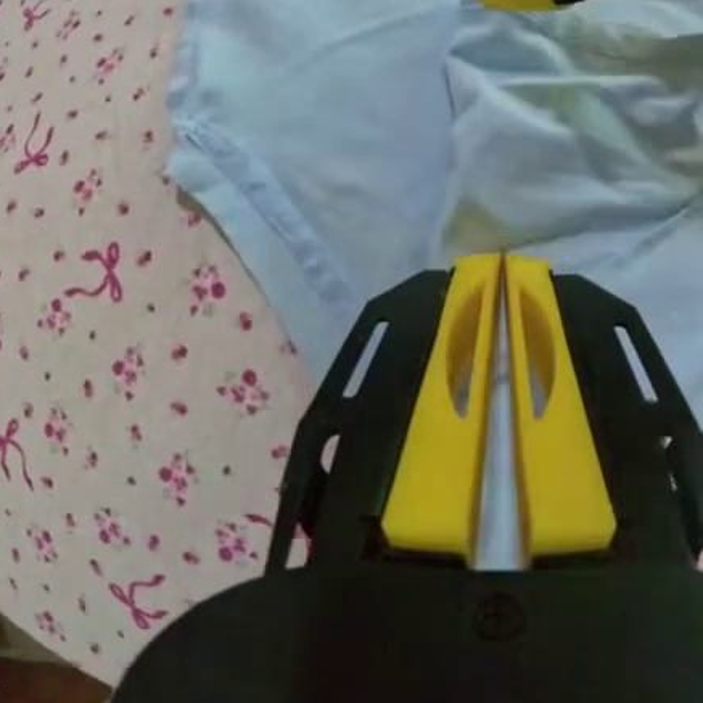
Operator: Determine whether pixel x=599, y=23 is positioned farther from the camera than pixel x=353, y=513.
A: Yes
B: No
Robot: A
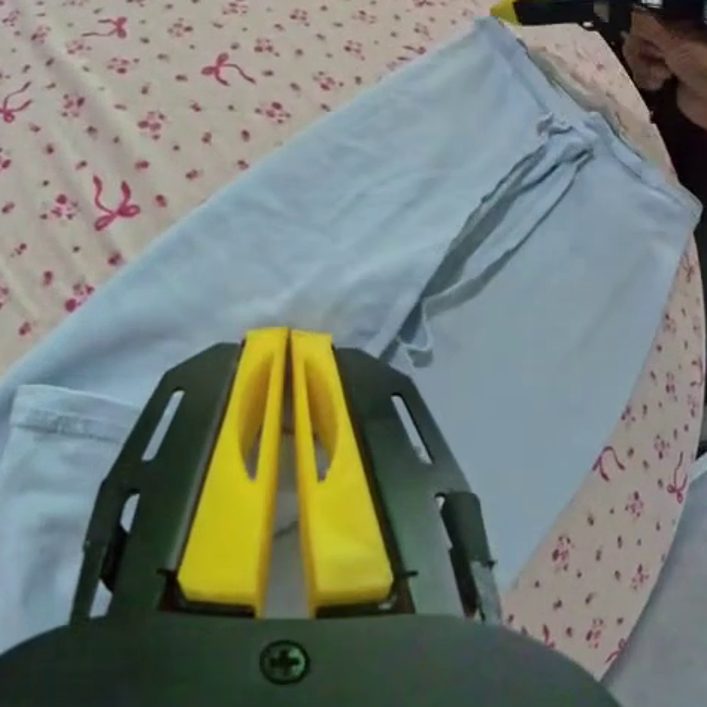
Operator: Determine whether pixel x=375, y=90 is positioned farther from the camera than pixel x=9, y=132.
A: No
B: Yes
Robot: B
